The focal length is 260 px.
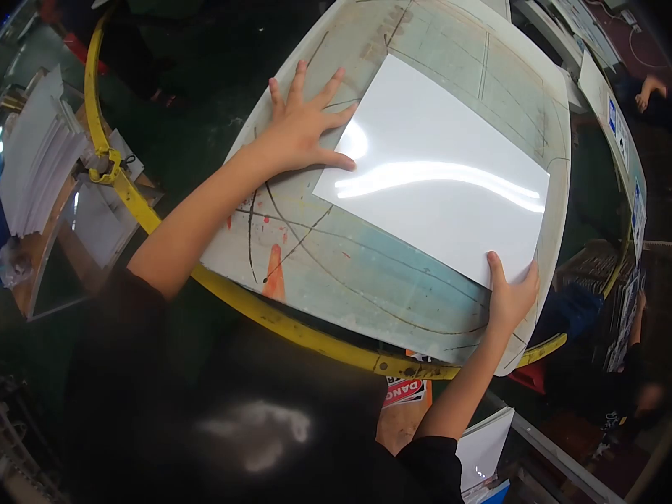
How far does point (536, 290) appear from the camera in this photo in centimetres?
29.6

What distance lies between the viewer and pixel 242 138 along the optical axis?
290 millimetres

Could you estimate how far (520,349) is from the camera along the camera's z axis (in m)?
0.37

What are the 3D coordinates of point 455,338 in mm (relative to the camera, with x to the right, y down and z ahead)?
(188, 134, 358)

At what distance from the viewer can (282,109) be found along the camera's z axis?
0.27 metres

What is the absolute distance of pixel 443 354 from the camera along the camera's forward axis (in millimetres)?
360

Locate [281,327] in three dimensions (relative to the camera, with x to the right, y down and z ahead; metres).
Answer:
(-0.099, 0.139, 0.453)

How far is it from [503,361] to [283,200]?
45.9 cm

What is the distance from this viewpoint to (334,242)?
314 mm

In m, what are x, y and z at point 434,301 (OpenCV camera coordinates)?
(0.138, 0.069, 0.340)

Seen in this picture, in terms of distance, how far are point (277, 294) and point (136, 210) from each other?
364 millimetres

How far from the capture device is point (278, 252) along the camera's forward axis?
0.30m

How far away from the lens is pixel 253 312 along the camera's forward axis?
1.472 ft

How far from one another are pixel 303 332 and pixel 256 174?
31.4 cm

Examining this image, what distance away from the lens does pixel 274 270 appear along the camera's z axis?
0.30 metres
